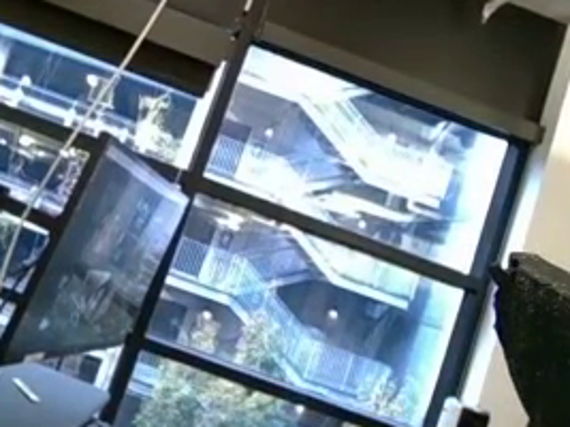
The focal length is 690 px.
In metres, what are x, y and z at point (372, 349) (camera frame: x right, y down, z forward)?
(0.421, 0.676, 3.666)

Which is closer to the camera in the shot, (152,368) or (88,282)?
(88,282)

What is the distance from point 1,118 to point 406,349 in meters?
2.345

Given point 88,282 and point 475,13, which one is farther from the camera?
point 475,13

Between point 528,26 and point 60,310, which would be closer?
point 60,310

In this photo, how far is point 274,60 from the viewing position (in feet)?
11.542

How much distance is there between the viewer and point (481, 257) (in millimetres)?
3756

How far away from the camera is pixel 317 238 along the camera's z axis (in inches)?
141.48

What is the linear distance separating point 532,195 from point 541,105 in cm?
48.6

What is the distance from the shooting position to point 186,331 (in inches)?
135.66

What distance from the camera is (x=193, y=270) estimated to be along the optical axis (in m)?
3.453

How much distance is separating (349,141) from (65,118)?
1442 mm

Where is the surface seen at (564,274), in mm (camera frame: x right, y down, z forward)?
(38, 8, 104)

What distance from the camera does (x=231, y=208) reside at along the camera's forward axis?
3.492 metres

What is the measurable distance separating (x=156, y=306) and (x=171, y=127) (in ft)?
2.934

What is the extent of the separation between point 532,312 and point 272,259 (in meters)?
3.450

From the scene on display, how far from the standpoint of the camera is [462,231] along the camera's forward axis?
3.754m

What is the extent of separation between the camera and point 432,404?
12.168 ft

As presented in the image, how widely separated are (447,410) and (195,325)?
1.291 meters

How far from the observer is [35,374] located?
146.6 cm

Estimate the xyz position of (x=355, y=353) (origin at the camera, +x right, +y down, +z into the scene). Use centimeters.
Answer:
(33.5, 69.7, 364.6)
